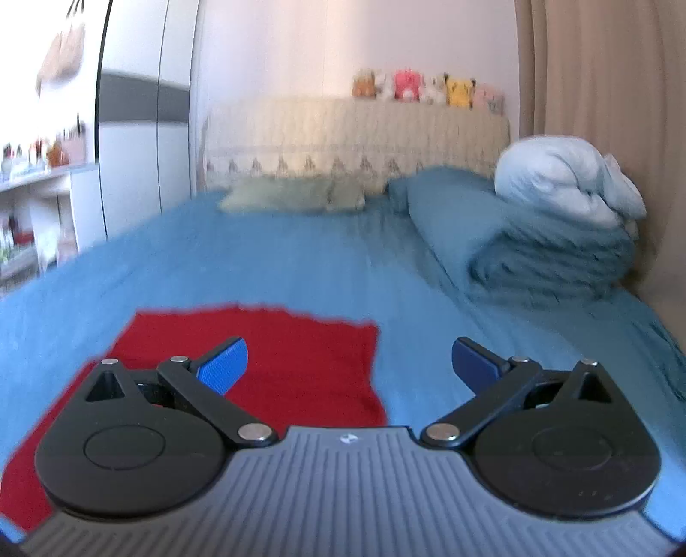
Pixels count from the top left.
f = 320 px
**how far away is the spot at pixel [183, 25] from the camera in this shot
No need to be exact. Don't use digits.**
One hundred thirty-three centimetres

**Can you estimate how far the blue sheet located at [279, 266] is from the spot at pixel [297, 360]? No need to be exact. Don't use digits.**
Forty centimetres

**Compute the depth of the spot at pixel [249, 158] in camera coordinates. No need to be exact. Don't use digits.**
One hundred seventy centimetres

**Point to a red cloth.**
[300, 364]

